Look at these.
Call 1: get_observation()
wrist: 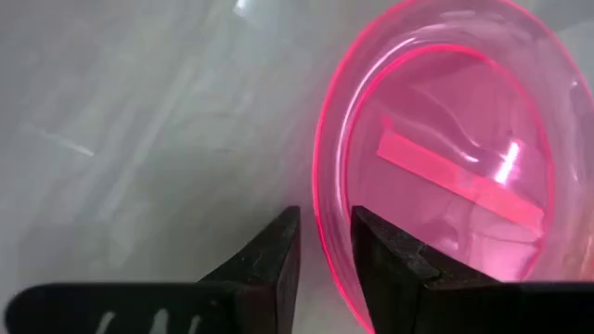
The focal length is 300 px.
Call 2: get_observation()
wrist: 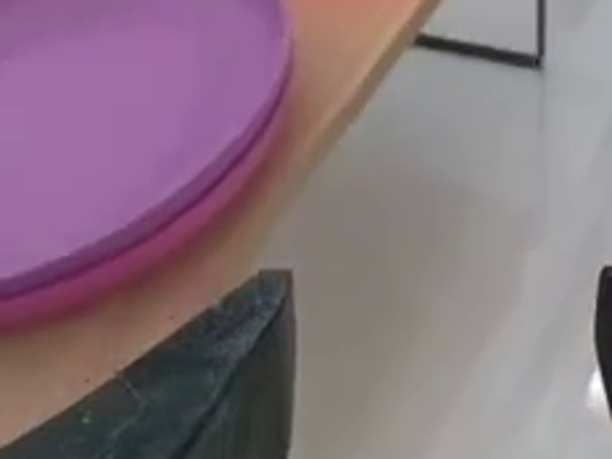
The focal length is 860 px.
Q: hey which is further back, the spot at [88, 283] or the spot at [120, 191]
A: spot at [120, 191]
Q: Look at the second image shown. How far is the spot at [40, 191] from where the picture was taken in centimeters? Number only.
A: 30.7
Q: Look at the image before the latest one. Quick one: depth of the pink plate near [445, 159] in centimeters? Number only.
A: 12.9
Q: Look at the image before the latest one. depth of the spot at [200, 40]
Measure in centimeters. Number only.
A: 9.6
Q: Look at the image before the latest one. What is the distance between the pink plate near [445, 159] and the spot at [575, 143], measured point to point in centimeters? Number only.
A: 9.4
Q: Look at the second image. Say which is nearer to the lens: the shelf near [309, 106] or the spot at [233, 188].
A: spot at [233, 188]
